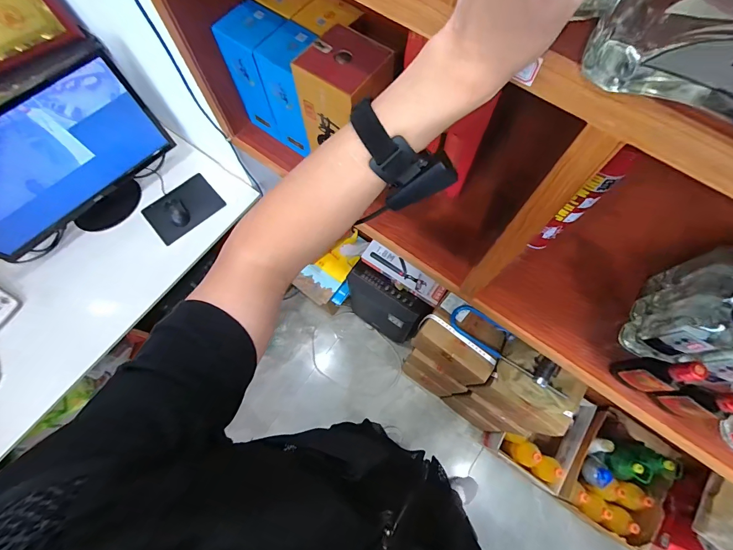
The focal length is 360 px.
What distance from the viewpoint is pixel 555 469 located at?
1312mm

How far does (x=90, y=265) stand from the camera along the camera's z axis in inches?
49.31

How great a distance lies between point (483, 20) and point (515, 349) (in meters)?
0.835

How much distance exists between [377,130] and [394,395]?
1.523 metres

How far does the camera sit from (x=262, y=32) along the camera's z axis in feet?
2.171

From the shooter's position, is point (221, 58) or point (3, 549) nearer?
point (3, 549)

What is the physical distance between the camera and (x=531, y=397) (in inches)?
35.46

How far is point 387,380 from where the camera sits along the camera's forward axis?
66.76 inches

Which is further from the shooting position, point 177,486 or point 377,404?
point 377,404

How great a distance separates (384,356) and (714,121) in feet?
5.037

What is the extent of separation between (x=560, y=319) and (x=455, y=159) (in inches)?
14.71

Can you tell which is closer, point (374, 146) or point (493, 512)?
point (374, 146)

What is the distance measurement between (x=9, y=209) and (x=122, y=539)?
4.001ft

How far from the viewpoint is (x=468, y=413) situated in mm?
1402

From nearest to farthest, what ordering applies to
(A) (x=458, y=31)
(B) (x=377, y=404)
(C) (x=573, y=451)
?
(A) (x=458, y=31) < (C) (x=573, y=451) < (B) (x=377, y=404)

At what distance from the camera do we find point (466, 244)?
75.2 cm

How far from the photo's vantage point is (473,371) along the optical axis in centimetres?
97.5

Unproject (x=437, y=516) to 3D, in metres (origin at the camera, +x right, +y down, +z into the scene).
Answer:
(0.069, 0.232, 0.344)

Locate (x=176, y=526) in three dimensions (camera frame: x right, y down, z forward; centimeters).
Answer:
(-10.7, 14.2, 20.6)

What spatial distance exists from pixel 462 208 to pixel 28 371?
1.450 m

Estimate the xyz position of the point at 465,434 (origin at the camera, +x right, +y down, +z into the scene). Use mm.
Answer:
(438, 696, 1557)

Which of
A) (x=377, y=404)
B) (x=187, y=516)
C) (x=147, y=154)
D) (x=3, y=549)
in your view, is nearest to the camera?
(x=3, y=549)

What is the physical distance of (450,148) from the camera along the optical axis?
0.678 metres
